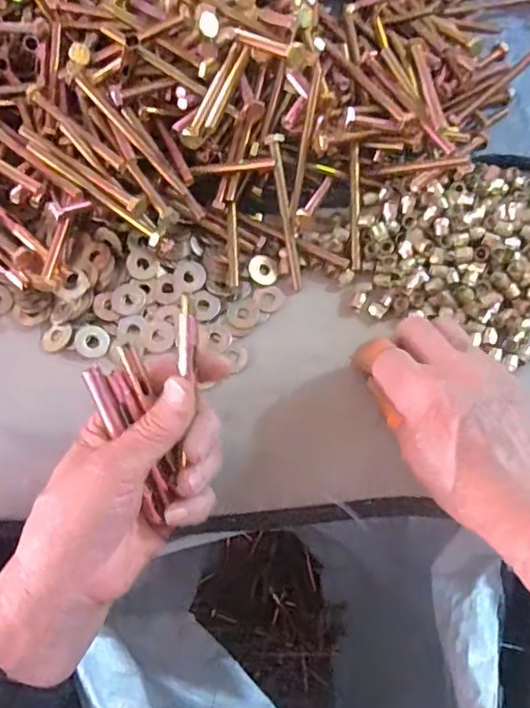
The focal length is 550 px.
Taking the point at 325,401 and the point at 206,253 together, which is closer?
the point at 325,401

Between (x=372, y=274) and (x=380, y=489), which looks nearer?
(x=380, y=489)

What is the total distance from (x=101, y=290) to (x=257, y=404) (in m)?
0.129

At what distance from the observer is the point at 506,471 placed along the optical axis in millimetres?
268

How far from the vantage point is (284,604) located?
699mm

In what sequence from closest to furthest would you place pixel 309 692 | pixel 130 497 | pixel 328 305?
pixel 130 497 → pixel 328 305 → pixel 309 692

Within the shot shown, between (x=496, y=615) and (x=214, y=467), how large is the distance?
9.88 inches

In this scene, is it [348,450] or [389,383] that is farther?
[348,450]

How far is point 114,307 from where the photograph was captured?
0.366m

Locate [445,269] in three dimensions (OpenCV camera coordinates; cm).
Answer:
(12.0, -5.6, 36.9)

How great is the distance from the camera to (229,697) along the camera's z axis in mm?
447

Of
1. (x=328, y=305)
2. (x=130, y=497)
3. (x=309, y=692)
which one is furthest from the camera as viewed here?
(x=309, y=692)

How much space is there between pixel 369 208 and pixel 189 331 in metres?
0.175

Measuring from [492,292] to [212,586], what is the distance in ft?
1.723

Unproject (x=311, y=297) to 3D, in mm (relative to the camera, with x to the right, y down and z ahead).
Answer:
(32, -38, 378)

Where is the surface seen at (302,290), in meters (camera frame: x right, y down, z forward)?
(0.026, -0.043, 0.380)

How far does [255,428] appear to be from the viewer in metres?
0.337

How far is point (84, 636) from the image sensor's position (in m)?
0.279

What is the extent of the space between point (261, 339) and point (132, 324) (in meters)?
0.086

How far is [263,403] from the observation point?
339mm

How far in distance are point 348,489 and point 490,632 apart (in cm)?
15.3

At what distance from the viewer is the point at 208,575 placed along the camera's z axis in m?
0.709

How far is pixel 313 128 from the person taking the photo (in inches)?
14.64
